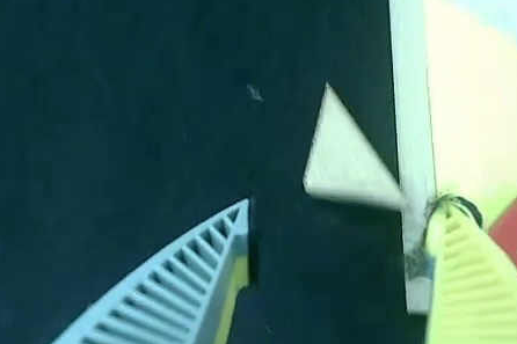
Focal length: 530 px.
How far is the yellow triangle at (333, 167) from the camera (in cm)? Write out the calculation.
Physical size ~ 2.5 cm
Opposite edges: (305, 187), (368, 144)
Apparent size = sqrt((368 - 305)**2 + (187 - 144)**2) = 76 px
Distance = focal length * physical size / apparent size = 530 * 2.5 / 76 = 17.4 cm
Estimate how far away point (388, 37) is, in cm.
18.7
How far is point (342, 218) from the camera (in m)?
0.169
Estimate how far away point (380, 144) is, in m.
0.174
